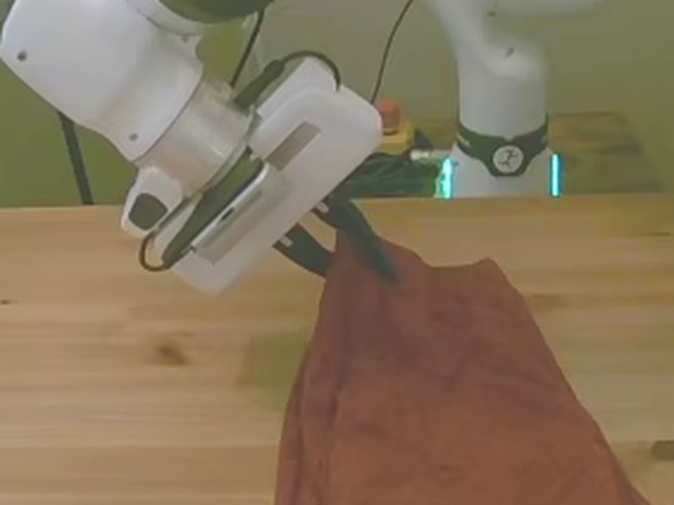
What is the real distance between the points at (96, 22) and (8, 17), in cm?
5.4
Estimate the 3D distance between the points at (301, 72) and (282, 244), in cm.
14.3
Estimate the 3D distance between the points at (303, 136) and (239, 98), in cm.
5.3
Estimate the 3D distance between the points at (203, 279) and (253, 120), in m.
0.144
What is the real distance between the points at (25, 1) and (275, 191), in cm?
21.3
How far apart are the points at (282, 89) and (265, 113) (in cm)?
2.0
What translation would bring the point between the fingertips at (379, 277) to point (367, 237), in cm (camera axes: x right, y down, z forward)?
-1.0, -3.2, -3.2
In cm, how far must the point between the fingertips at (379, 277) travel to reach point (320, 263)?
5.5
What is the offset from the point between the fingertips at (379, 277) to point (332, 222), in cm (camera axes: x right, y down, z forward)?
-3.7, -4.3, -4.7
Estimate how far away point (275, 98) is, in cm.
66.3
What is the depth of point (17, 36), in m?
0.599
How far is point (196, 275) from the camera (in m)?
0.741
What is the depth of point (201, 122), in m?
0.644
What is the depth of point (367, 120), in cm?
67.1
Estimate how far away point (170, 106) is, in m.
0.635
